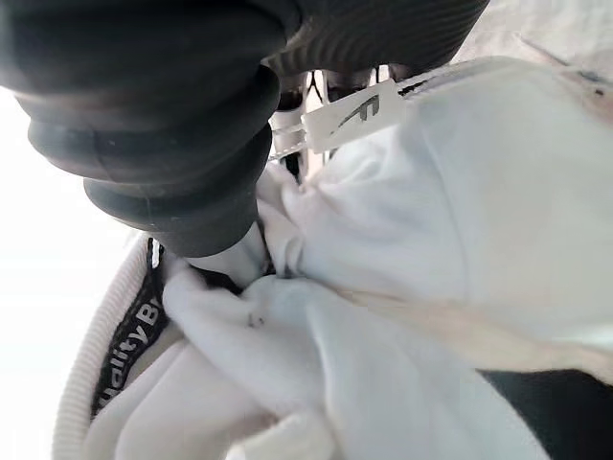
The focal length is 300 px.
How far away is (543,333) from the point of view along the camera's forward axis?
104 millimetres

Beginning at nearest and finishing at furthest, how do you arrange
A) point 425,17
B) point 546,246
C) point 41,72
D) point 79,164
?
point 41,72
point 79,164
point 425,17
point 546,246

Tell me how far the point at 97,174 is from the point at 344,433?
9.5 cm

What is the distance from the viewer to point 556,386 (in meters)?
0.094

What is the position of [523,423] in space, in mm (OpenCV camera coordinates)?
(64, 50, 84)

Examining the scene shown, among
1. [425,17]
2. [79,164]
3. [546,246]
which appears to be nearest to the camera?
[79,164]

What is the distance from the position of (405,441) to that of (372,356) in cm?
3.2

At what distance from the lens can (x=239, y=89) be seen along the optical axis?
0.060m

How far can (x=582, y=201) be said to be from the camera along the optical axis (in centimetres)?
9.7

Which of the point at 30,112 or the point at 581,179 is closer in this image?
the point at 30,112

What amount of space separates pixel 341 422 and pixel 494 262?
0.075 m

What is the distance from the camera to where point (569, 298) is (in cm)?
9.9

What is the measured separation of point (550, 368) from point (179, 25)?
0.135m

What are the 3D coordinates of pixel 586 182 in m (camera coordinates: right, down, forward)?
(0.095, -0.020, 0.096)

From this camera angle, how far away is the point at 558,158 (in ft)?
0.329

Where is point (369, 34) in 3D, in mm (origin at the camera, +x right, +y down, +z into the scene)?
(21, -59, 84)

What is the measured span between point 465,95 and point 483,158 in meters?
0.024

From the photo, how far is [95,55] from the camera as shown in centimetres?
4.0

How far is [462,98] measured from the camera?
11.0 centimetres

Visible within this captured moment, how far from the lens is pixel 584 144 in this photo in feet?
0.318

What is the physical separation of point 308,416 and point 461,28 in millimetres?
124

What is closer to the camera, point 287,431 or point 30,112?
point 30,112
